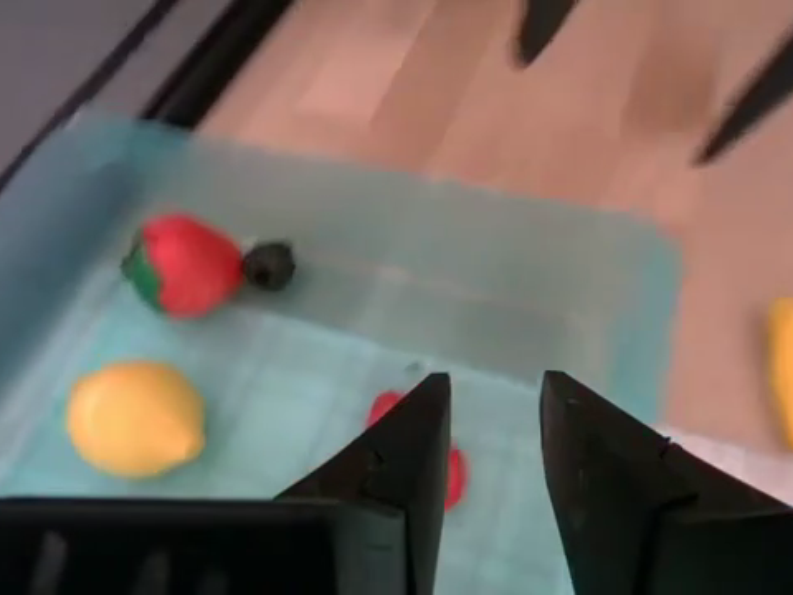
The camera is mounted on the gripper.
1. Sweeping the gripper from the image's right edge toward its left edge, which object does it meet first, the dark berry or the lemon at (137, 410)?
the dark berry
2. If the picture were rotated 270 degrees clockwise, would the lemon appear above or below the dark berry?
below
